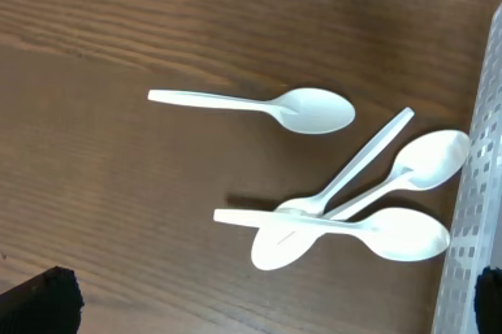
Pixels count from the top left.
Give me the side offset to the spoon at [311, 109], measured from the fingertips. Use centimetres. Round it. 3 cm to the right
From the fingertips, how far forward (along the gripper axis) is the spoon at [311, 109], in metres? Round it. 0.24 m
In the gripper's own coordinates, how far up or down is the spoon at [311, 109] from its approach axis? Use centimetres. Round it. 5 cm down
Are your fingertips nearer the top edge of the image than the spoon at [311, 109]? no
